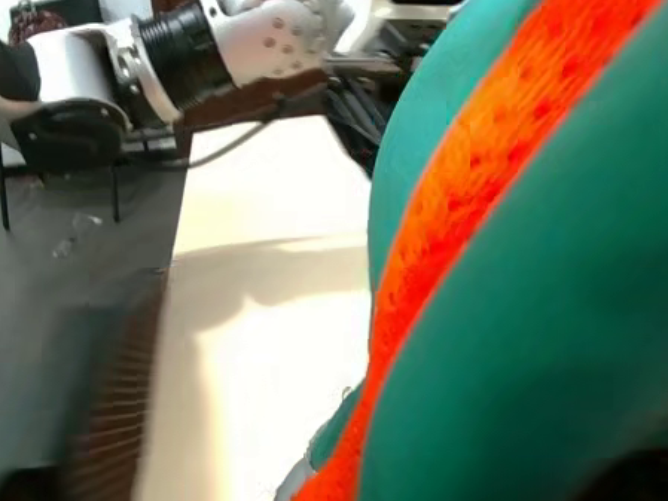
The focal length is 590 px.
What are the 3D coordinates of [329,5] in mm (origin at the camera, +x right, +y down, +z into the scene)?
(-3, -145, 344)

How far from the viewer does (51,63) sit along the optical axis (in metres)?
0.332

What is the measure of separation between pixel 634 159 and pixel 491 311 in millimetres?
16

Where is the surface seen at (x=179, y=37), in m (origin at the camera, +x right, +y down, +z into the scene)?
(-0.094, -0.129, 0.346)

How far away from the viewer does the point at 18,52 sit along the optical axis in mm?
321

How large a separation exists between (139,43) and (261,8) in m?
0.078

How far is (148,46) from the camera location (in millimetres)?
346

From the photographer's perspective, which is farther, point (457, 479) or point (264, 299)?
point (264, 299)

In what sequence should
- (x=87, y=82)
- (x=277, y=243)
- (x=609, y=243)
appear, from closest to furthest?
(x=609, y=243) → (x=87, y=82) → (x=277, y=243)

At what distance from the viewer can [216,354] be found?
36.3cm

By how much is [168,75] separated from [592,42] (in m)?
0.337

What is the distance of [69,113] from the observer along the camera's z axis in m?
0.327

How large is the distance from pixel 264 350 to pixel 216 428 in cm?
6.6

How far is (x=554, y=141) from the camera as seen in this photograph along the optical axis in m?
0.049

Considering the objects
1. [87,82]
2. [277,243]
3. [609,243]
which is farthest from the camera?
[277,243]

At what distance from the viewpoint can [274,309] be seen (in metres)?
0.400

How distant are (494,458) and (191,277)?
0.402 metres

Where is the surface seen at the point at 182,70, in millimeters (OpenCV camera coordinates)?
(-93, -111, 351)

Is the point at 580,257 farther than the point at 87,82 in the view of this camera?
No

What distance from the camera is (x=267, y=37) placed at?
0.347m

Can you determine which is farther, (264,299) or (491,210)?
(264,299)

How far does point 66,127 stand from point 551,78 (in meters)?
0.334

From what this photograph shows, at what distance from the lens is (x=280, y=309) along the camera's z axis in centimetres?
40.0
